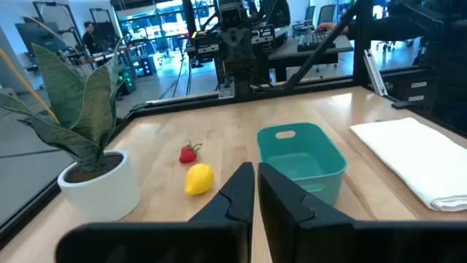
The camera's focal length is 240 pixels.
(1) If each half of the frame held a separate inventory, which half's inventory, right or left, would contain the potted plant?
Solution: left
(2) Moving sideways, through which edge could the potted plant leave the frame after the shorter trip: right or left?
Solution: left
